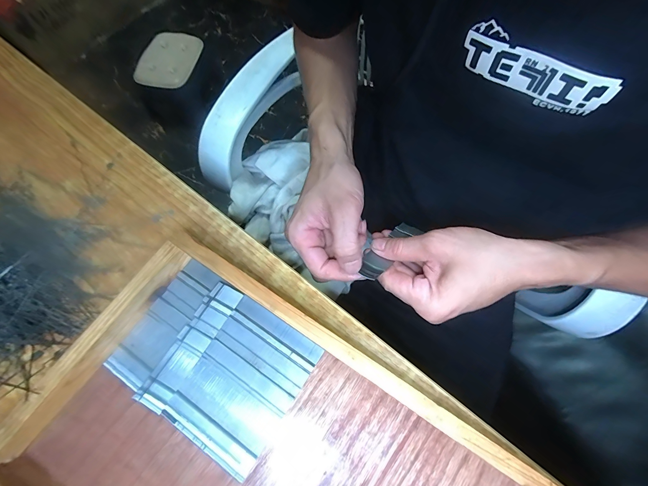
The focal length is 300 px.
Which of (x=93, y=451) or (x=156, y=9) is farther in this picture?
(x=156, y=9)

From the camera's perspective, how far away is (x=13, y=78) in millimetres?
341

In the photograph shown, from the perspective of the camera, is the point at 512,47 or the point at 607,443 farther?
the point at 607,443

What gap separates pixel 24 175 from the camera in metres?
0.292

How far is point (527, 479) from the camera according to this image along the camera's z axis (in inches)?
7.05

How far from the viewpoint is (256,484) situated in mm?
202

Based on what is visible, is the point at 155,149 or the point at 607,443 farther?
the point at 155,149

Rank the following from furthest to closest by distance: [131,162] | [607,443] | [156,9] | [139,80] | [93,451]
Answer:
1. [156,9]
2. [139,80]
3. [607,443]
4. [131,162]
5. [93,451]

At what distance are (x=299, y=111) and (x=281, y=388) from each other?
1224 millimetres

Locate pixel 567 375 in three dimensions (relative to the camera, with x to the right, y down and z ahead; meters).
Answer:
(0.457, 0.249, 0.555)

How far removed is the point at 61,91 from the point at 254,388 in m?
0.393

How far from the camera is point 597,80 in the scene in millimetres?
174

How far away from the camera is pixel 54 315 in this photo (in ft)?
0.794

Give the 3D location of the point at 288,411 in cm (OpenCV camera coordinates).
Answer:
(-2.6, 12.4, 21.7)

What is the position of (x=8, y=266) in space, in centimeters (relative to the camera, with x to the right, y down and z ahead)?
(-26.9, 2.0, 25.2)

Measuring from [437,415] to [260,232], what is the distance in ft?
1.127

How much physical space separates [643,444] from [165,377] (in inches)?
31.39

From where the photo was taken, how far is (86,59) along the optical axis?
1.403 metres

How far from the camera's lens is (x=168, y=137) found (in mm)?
1225

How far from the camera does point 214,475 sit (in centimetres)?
20.4

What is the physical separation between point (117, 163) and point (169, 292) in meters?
0.154

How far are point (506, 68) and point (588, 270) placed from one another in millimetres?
168

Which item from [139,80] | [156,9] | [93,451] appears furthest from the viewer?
[156,9]
